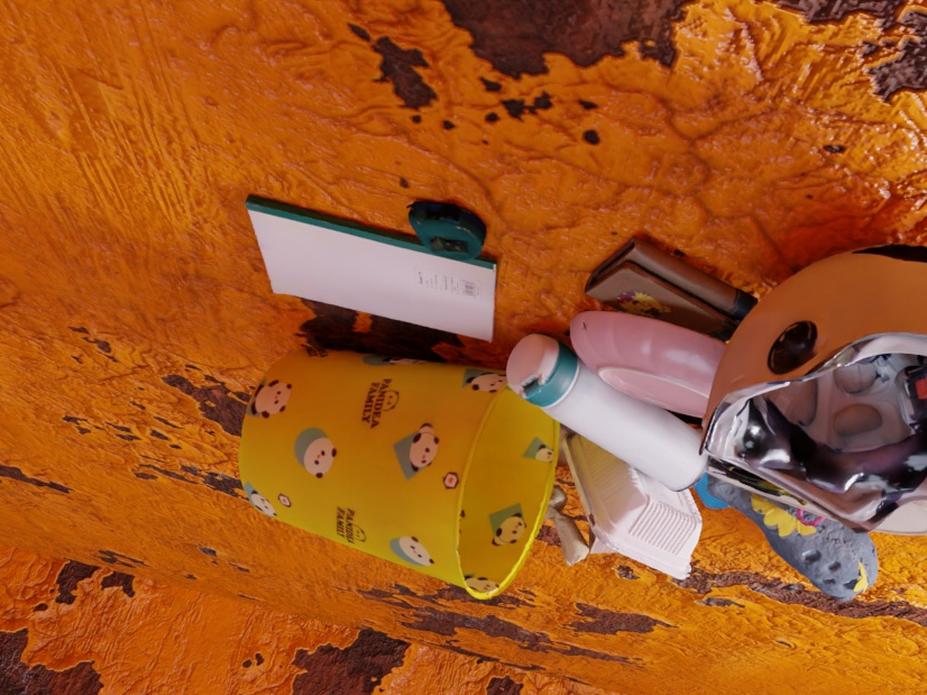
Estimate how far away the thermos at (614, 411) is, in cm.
98.2
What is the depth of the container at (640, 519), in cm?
121.6
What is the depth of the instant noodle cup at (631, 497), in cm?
107.9
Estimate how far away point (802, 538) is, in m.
1.17
